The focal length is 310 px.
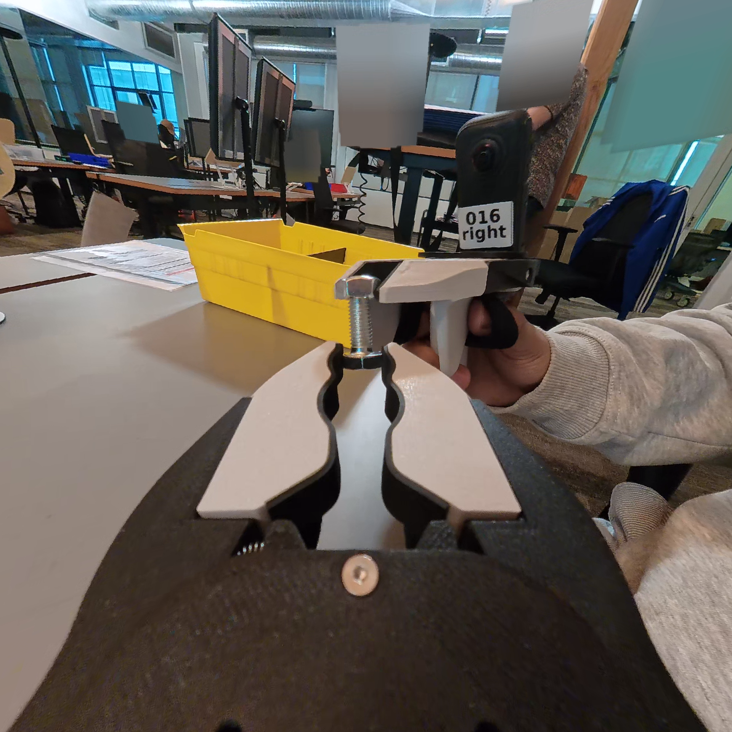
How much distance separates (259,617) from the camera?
0.149 feet

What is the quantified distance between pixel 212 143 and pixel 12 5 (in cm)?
677.4

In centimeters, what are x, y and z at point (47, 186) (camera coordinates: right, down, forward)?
(-345.1, -194.6, 333.1)

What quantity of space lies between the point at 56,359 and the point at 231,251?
20.6 cm

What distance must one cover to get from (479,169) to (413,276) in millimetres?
131

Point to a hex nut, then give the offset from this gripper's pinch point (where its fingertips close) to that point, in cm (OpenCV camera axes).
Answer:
(361,361), offset (0.0, 0.8, -2.1)

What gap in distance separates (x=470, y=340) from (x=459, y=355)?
0.01 m

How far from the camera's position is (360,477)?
0.728 ft

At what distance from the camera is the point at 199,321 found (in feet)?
1.31

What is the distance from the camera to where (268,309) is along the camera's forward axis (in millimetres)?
404

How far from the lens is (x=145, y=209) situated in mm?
2086

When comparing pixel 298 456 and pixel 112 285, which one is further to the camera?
pixel 112 285

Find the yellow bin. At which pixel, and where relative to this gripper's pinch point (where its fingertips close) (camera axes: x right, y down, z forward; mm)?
(253,273), offset (-138, -105, 237)

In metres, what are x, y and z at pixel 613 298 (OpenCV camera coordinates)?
(1.543, -0.420, 1.917)

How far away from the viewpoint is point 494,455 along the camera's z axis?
0.07 metres

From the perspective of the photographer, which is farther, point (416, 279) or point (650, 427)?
point (650, 427)

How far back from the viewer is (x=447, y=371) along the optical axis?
0.511ft

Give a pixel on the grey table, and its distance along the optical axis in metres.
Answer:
(99,396), 0.259 metres

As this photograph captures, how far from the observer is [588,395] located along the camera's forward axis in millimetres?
243

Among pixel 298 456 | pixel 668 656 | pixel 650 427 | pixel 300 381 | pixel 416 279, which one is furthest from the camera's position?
pixel 650 427

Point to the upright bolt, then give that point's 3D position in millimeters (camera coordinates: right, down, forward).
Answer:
[358,317], at (-3, -19, 120)
